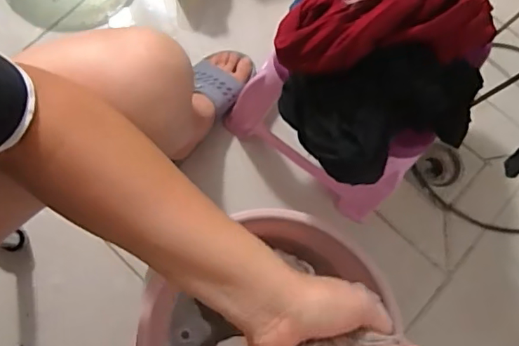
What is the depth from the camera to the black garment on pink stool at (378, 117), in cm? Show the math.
Edge pixels: (285, 122), (478, 68)
Actual span parallel to the image plane ≈ 21.4 cm
Apparent span = √((478 - 285)² + (122 - 68)²) = 200 px
Focal length ≈ 520 px
Depth = focal length · actual span / apparent span = 520 · 21.4 / 200 = 55.6 cm
